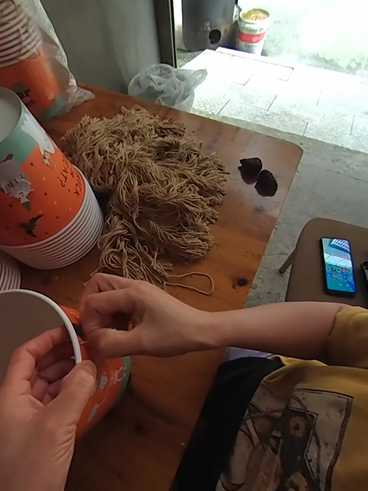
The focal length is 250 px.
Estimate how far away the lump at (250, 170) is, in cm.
48.3
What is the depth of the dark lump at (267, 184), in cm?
47.0
